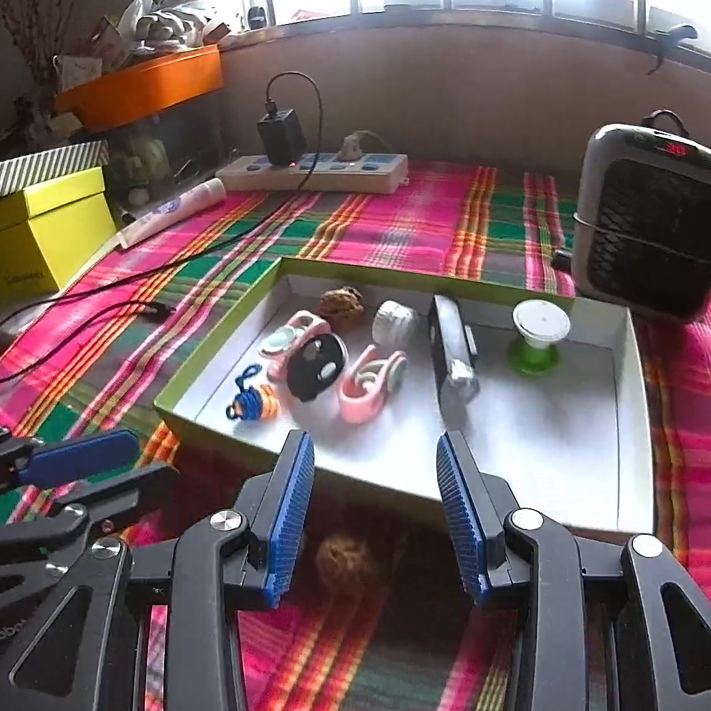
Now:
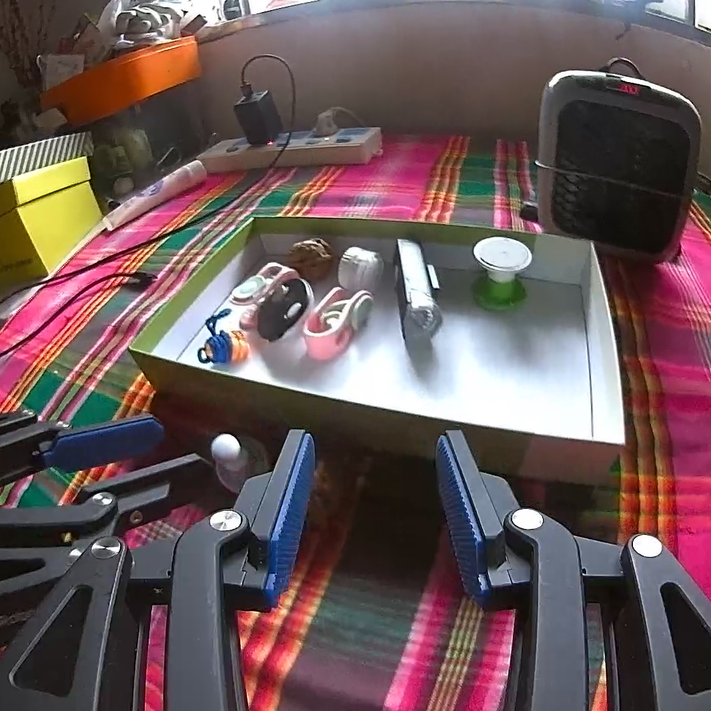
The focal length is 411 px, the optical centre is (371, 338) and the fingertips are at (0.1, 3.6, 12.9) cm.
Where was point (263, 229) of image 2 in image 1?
[291, 270]
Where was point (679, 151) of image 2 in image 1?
out of view
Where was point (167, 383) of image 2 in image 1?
[194, 440]
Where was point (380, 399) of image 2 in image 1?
[418, 479]
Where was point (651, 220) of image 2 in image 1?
[684, 282]
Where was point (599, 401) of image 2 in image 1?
[626, 478]
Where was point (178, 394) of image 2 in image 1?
[205, 451]
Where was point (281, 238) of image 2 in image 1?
[309, 281]
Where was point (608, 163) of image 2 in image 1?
[648, 225]
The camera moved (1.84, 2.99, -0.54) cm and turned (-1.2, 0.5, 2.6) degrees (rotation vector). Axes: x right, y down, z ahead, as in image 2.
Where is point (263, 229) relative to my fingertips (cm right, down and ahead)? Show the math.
In image 1: (291, 270)
Lens distortion: too large to triangulate
Depth: about 29.5 cm
Right of the camera: about -8.1 cm
Down from the camera: about -8.2 cm
From the fingertips = (right, down, depth) - fingertips = (-8.1, -8.2, 29.5) - (0.1, 3.6, 12.9) = (-8.2, -11.8, 16.6) cm
Between the fingers? no
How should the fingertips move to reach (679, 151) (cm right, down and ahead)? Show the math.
In image 1: out of view, so can't triangulate
Depth: about 18.7 cm
Right of the camera: about 19.8 cm
Down from the camera: about -11.9 cm
From the fingertips = (right, down, depth) - fingertips = (19.8, -11.9, 18.7) - (0.1, 3.6, 12.9) = (19.7, -15.5, 5.8) cm
Between the fingers? no
